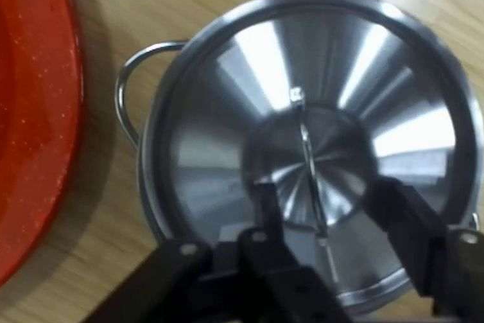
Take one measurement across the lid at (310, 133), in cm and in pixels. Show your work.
Physical span ~ 12.2 cm
Edge pixels: (164, 76), (477, 198)
Apparent span = sqrt((477 - 164)**2 + (198 - 76)**2) = 336 px
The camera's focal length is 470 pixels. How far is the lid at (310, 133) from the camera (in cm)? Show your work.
Distance = focal length * physical span / apparent span = 470 * 12.2 / 336 = 17.1 cm
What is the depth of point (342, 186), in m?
0.176
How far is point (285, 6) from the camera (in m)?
0.163
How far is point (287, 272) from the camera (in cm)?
10.2
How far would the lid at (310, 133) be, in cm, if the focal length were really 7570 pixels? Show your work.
Distance = focal length * physical span / apparent span = 7570 * 12.2 / 336 = 274.9 cm
